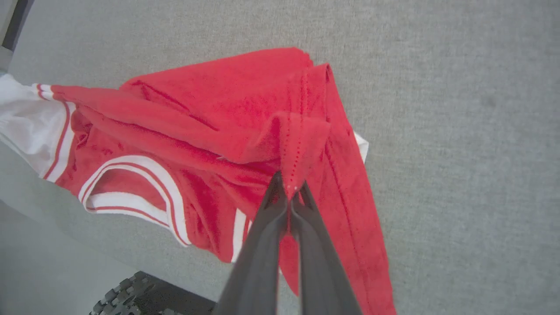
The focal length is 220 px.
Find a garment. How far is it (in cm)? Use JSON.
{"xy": [245, 100], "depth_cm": 15.9}
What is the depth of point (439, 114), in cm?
14.0
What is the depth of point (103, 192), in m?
0.230
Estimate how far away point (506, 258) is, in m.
0.124
